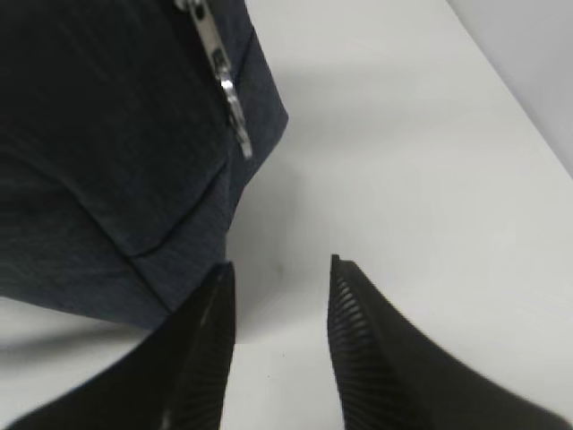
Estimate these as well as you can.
Operator: So how far away from us is pixel <419, 168> in this picture?
A: 16 cm B: 8 cm C: 33 cm
Robot: C
Operator: What's the depth of pixel <444, 57> in this frame?
A: 21 cm B: 41 cm
Robot: B
Operator: What depth does the camera see pixel <334, 39> at?
A: 19 cm B: 4 cm C: 9 cm D: 39 cm
Robot: D
Operator: Work out how far pixel <370, 286> is from the camera's viewpoint.
A: 10 cm B: 6 cm C: 16 cm D: 4 cm
Robot: A
Operator: What's the range from the camera to pixel <406, 81>?
A: 20 cm B: 38 cm
Robot: B
